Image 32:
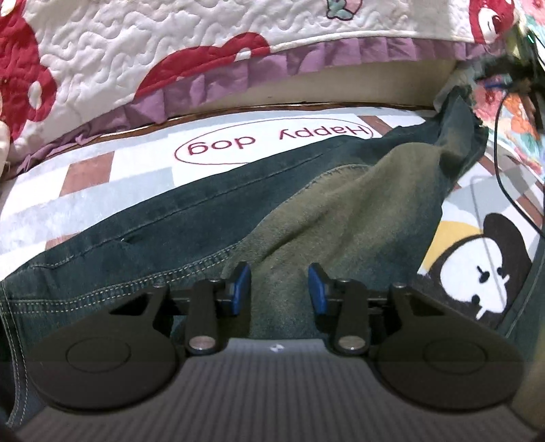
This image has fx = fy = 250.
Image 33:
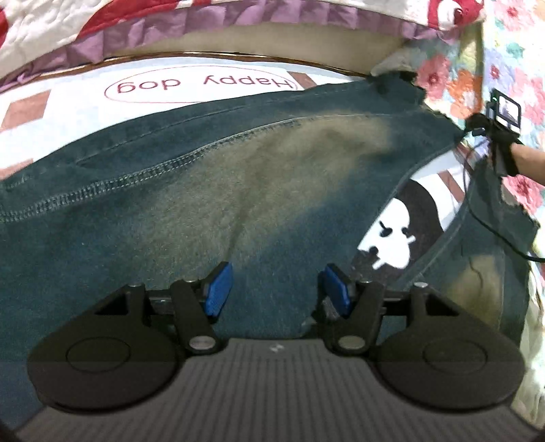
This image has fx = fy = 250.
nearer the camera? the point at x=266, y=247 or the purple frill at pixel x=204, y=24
point at x=266, y=247

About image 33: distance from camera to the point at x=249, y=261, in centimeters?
15.4

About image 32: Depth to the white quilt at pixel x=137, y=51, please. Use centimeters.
22.6

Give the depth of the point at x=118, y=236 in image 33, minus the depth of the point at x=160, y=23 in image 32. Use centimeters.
-7.7

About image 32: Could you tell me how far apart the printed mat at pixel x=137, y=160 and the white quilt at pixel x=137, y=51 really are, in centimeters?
13.8

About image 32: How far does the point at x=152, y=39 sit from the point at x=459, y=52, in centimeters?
57.0

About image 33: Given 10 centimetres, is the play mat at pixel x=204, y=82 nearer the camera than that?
nope

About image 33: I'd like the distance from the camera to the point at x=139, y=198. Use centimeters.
15.6

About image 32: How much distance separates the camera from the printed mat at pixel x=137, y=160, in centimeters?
25.5

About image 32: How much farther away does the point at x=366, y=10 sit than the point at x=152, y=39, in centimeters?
5.2

